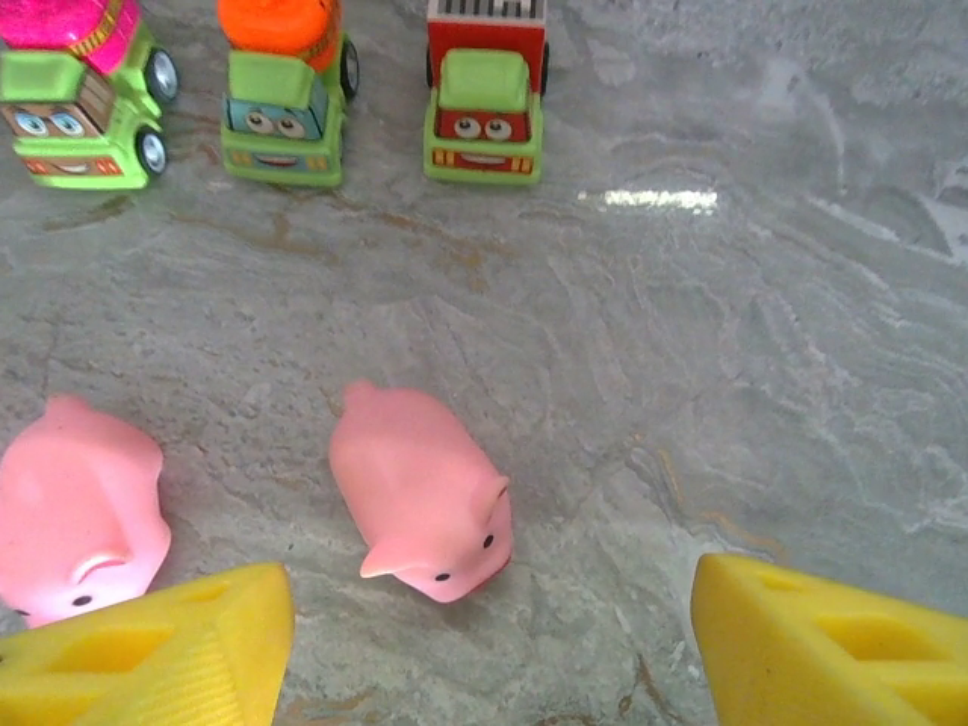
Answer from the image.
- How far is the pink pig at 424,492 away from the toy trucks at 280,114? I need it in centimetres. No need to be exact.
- about 9 centimetres
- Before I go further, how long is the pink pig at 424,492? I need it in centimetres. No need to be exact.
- about 5 centimetres
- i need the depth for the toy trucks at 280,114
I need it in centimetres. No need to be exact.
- about 13 centimetres
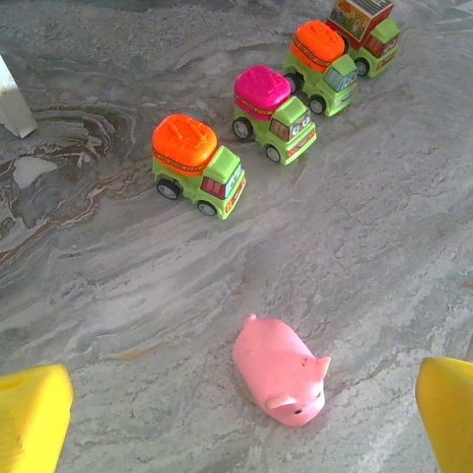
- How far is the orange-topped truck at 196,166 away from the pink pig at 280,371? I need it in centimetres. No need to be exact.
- about 10 centimetres
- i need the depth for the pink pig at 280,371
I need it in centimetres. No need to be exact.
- about 16 centimetres
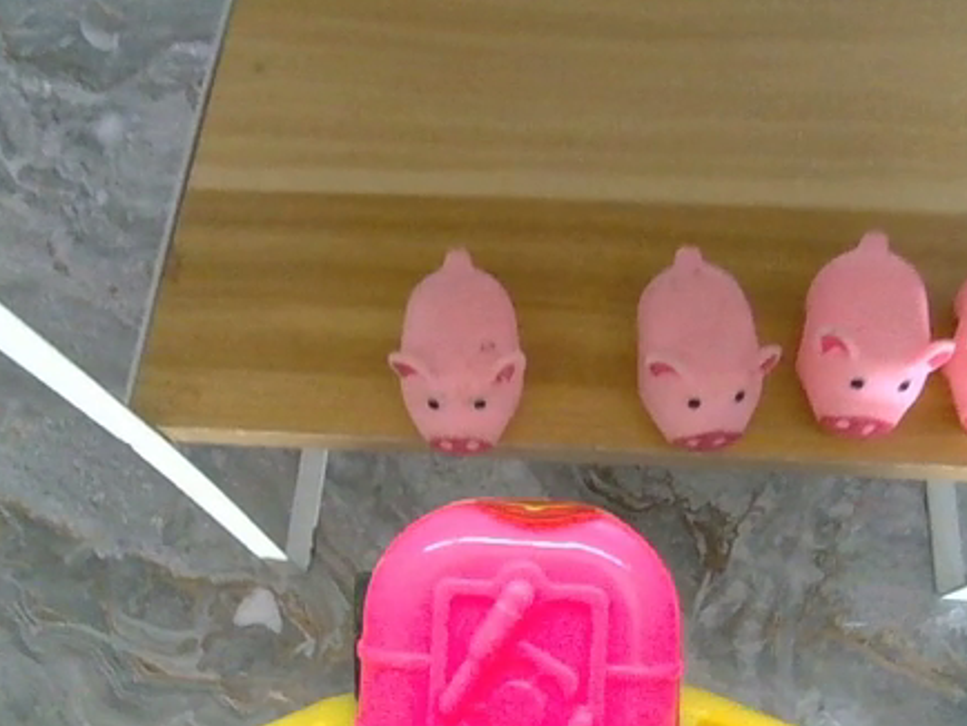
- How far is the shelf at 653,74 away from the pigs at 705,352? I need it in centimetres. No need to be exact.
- about 11 centimetres
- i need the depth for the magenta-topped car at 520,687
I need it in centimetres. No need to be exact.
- about 6 centimetres
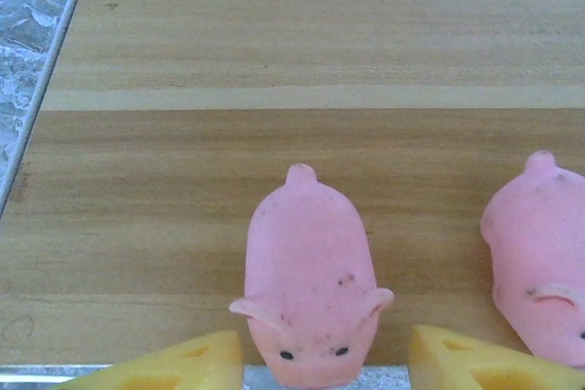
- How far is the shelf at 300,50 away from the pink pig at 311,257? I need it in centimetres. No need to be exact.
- about 9 centimetres
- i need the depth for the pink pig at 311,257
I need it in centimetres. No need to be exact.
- about 9 centimetres
